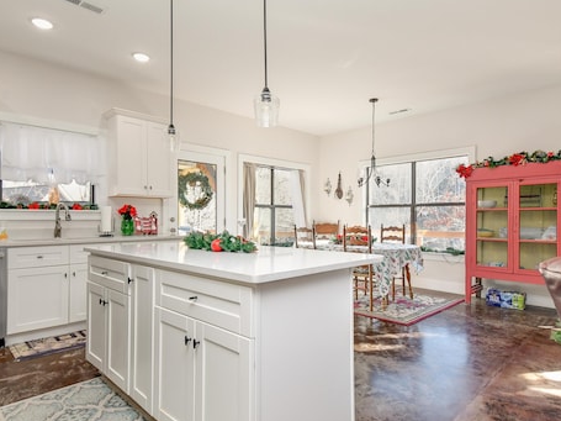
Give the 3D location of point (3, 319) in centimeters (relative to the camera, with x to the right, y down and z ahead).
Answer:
(-246, 96, 324)

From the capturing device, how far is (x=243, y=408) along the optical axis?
1380mm

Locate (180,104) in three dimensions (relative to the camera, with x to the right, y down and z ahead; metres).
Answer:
(-1.38, -1.48, 5.06)

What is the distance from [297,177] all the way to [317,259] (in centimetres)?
508

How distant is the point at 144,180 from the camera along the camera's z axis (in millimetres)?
4340

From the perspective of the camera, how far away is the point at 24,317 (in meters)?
3.34

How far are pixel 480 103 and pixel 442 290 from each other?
2.77 metres

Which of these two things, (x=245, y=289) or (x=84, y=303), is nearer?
(x=245, y=289)

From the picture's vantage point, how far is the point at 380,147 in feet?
20.2

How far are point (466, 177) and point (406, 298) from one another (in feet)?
5.93

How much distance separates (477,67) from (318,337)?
146 inches

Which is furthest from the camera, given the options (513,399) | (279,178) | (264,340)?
(279,178)

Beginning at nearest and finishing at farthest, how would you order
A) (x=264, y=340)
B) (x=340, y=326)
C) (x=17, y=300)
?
(x=264, y=340)
(x=340, y=326)
(x=17, y=300)

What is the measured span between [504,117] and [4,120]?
5.91 metres

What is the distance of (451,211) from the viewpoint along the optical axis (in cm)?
540

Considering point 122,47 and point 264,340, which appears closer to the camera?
point 264,340

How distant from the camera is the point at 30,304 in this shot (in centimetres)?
337

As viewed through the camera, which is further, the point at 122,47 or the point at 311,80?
the point at 311,80

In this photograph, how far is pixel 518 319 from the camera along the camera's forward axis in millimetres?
3928

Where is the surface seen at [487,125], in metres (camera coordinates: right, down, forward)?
(2.89, -1.18, 4.94)

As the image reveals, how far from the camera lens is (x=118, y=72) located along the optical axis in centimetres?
414

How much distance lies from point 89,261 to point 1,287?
1183 mm

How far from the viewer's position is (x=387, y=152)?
605 centimetres
